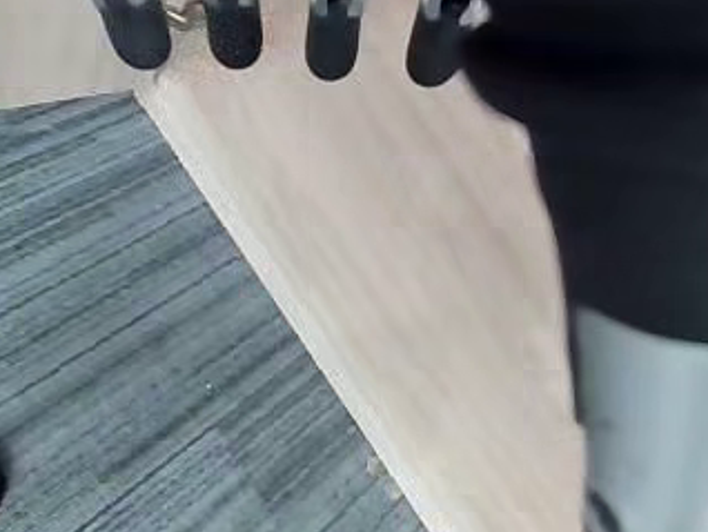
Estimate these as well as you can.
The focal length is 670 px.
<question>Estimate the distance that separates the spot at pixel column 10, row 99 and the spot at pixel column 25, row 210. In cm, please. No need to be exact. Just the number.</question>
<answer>10</answer>
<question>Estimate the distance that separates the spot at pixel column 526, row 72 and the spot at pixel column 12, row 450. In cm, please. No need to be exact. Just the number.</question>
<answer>56</answer>
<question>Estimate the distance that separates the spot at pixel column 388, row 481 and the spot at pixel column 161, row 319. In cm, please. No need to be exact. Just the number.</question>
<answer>26</answer>
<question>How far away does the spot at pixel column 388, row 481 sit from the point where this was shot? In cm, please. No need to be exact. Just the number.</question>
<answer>66</answer>
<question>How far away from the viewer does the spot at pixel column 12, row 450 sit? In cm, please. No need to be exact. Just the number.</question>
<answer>52</answer>
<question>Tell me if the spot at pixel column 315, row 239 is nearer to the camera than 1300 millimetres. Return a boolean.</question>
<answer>true</answer>
